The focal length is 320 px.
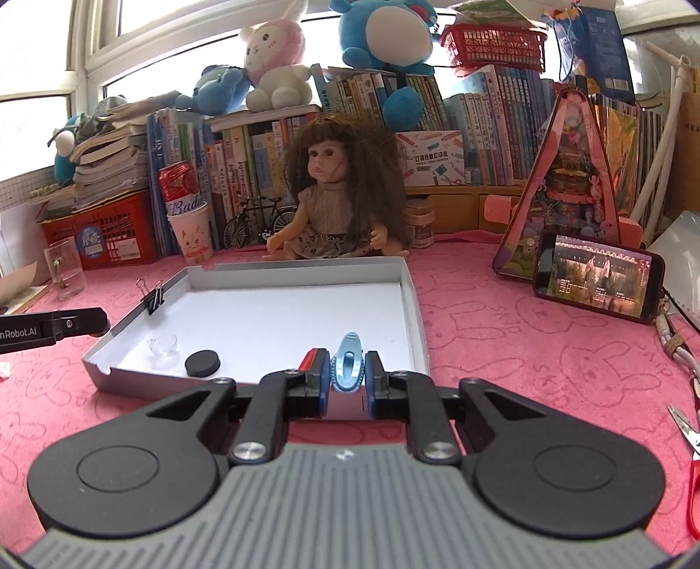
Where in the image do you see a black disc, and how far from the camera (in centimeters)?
(203, 363), 26.5 centimeters

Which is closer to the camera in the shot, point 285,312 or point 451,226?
point 285,312

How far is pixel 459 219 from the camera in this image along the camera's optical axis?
21.64 inches

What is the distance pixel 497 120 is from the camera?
1.633 ft

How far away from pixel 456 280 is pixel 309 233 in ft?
0.811

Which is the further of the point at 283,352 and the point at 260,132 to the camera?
the point at 260,132

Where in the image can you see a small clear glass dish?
[163,349]

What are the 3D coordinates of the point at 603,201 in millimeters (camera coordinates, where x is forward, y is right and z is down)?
(290, 307, -91)

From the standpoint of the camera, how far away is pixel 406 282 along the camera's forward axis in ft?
1.184

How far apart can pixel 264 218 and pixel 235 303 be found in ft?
0.841

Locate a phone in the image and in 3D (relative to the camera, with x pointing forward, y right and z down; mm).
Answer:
(597, 276), at (294, 289, -2)

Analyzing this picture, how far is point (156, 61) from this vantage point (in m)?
0.640

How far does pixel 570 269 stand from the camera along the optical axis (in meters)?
0.315

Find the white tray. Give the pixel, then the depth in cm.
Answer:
[302,268], 41.5 cm

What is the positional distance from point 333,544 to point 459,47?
27.34 inches

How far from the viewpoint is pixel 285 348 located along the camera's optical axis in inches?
11.81

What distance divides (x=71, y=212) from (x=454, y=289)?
801 mm

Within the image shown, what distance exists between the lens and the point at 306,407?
0.090 m

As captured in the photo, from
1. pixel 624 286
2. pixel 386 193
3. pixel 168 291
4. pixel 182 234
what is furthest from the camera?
pixel 182 234

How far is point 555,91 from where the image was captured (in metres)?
0.468

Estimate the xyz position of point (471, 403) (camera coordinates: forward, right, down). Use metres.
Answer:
(0.076, 0.033, 0.032)
